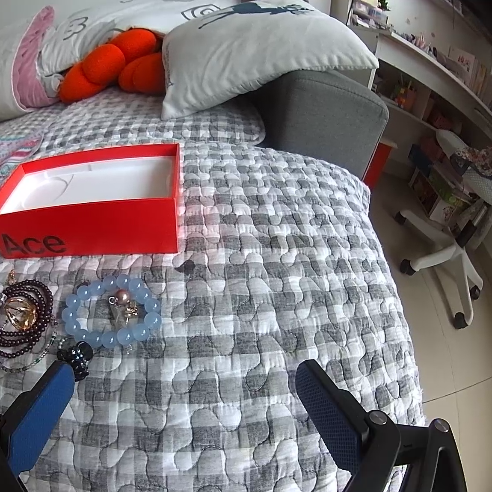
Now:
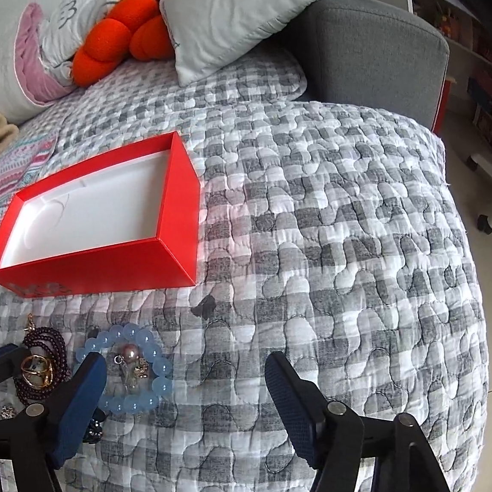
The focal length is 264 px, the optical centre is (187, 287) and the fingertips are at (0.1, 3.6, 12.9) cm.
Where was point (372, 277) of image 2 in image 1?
[308, 258]
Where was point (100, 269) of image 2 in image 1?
[100, 230]
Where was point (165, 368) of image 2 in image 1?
[156, 306]
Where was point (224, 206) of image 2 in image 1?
[199, 206]
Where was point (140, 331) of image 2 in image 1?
[132, 281]
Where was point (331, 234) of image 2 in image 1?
[277, 230]
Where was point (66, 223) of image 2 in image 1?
[70, 194]
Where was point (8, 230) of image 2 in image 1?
[8, 191]
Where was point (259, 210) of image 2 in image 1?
[225, 211]
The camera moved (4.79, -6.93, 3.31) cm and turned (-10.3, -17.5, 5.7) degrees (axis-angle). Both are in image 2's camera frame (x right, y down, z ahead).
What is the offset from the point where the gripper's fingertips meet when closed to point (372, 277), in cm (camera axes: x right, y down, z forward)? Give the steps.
Same point in image 1: (308, 258)
Lens distortion: large, but it has little effect on this depth
Without the rotation = (308, 258) rotated by (10.3, 17.5, -5.7) degrees = (428, 175)
Parallax in y = 175 − 277 = -102 px
Pixels from centre = 175 − 287 = -112 px
Depth = (focal length × move down − pixels from centre × move ahead) / parallax = (264 × (-6.93) − (-112) × 3.31) / (-102) = (-1829.52 − (-370.72)) / (-102) = -1458.8 / (-102) = 14.3 cm
Right of the camera ≈ 12.3 cm
Down from the camera ≈ -0.6 cm
Offset = (right, down, depth) − fingertips = (12.3, -0.6, 14.3) − (0.1, 3.6, 12.9) = (12.2, -4.2, 1.4) cm
Between the fingers? no
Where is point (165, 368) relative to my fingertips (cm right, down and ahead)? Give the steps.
Same point in image 1: (156, 306)
Lens distortion: small
Without the rotation = (156, 306) rotated by (10.3, 17.5, -5.7) degrees = (237, 257)
Parallax in y = 257 − 368 = -111 px
Pixels from centre = 257 − 287 = -30 px
Depth = (focal length × move down − pixels from centre × move ahead) / parallax = (264 × (-6.93) − (-30) × 3.31) / (-111) = (-1829.52 − (-99.3)) / (-111) = -1730.22 / (-111) = 15.6 cm
Right of the camera ≈ -1.4 cm
Down from the camera ≈ 5.0 cm
Offset = (right, down, depth) − fingertips = (-1.4, 5.0, 15.6) − (0.1, 3.6, 12.9) = (-1.5, 1.4, 2.7) cm
Between the fingers? no
